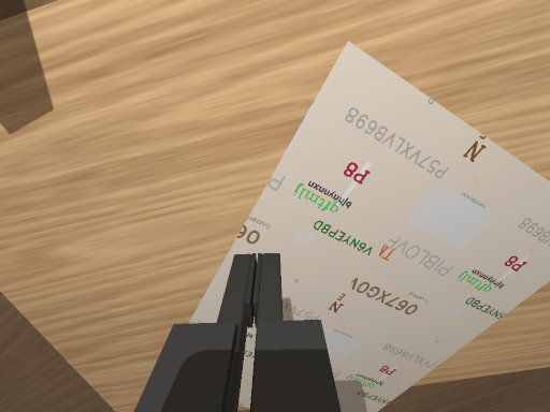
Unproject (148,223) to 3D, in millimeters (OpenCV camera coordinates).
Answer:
(-80, 11, 155)

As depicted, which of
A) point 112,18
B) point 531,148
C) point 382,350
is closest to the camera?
point 112,18

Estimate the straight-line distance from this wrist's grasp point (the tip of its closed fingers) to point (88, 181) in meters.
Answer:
0.113

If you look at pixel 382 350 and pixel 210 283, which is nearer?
pixel 210 283

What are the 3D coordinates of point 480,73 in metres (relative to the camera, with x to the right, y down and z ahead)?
(0.100, -0.065, 0.119)

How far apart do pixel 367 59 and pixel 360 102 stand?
0.062 feet

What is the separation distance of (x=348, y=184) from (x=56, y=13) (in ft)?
0.533

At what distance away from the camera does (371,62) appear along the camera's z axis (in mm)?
117

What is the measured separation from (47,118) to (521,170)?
0.261 metres

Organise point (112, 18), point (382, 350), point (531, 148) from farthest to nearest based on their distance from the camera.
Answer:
point (382, 350) → point (531, 148) → point (112, 18)

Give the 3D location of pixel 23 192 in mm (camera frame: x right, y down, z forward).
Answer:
(-150, -8, 146)

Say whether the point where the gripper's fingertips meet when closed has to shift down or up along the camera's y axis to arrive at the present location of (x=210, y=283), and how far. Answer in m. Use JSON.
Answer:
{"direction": "down", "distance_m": 0.029}

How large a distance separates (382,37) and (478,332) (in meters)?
0.228

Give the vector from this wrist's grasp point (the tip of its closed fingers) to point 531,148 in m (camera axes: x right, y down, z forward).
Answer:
(0.149, -0.059, 0.021)

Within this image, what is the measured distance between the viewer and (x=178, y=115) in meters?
0.128

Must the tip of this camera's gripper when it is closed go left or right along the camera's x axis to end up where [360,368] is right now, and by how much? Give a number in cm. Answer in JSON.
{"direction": "right", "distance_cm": 8.3}

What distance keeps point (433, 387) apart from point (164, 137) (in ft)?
1.012

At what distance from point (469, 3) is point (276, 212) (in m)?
0.134

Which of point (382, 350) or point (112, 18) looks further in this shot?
point (382, 350)

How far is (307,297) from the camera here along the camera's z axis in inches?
7.13

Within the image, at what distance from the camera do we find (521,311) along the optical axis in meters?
0.187

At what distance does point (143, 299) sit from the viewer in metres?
0.183

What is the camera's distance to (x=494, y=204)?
149mm

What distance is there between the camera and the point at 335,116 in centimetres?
12.8

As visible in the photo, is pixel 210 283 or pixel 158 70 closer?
pixel 158 70

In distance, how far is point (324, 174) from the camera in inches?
5.55

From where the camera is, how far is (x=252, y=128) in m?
0.130
